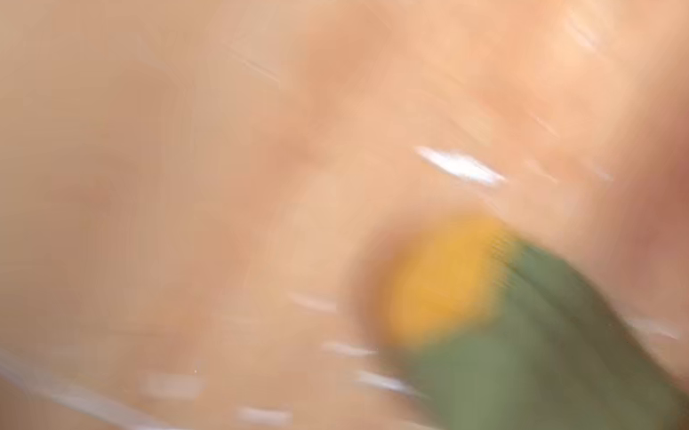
Of the spot at pixel (x=7, y=101) and the spot at pixel (x=289, y=323), the camera is closer to the spot at pixel (x=289, y=323).
Taking the spot at pixel (x=641, y=328) as the reference, the spot at pixel (x=169, y=262) is farther away by 6.4 cm.
The spot at pixel (x=7, y=101) lies at a distance from the spot at pixel (x=372, y=131) of about 18.4 cm.
